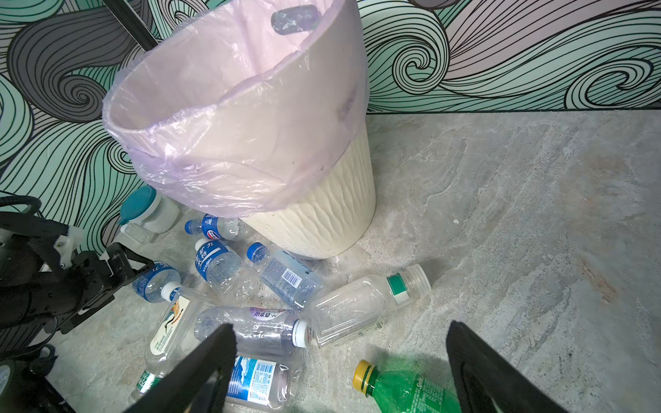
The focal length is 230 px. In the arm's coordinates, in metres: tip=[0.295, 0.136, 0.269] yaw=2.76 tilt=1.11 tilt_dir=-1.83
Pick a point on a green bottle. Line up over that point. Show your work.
Green bottle: at (402, 392)
Where the gripper would land: (390, 368)
Error right in the picture ≈ 0.014 m
Error up in the picture ≈ -0.022 m
Picture right, in the arm's axes = (cos(yaw), sin(yaw)) = (cos(2.76), sin(2.76)) = (-0.928, 0.372)
Picture up, in the arm's axes = (-sin(yaw), cos(yaw)) = (-0.372, -0.928)
Move = error right · picture right + error up · picture up = 0.014 · (-0.928, 0.372) + (-0.022) · (-0.372, -0.928) = (-0.005, 0.026) m
Goal = tip + move = (0.295, 0.136) + (-0.005, 0.026) = (0.290, 0.162) m
Length of the move = √((-0.005)² + 0.026²) = 0.026 m
Lined up before moving (within 0.02 m)? 0.026 ≥ 0.02, so no
